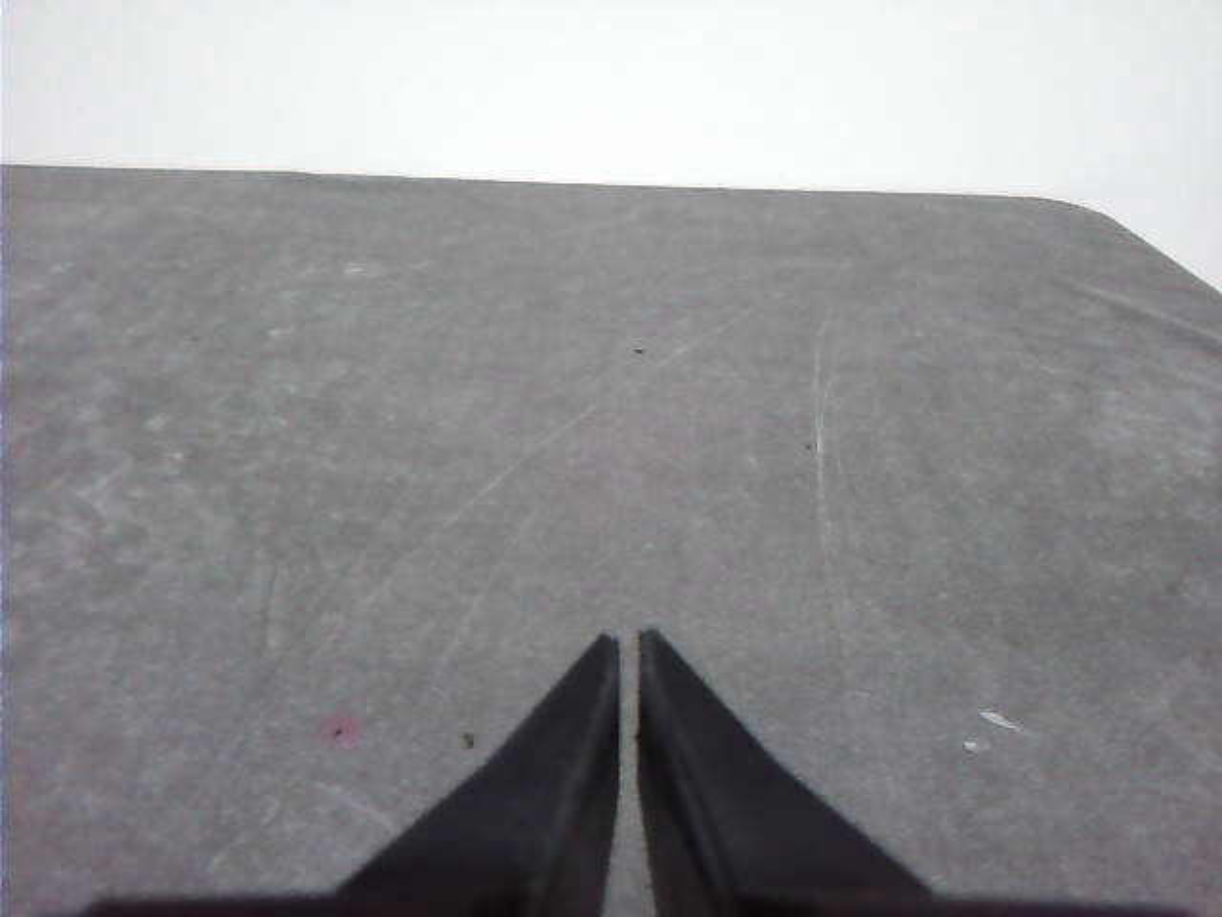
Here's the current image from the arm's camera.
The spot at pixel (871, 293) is 0.000 m above the work surface.
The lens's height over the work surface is 0.207 m.
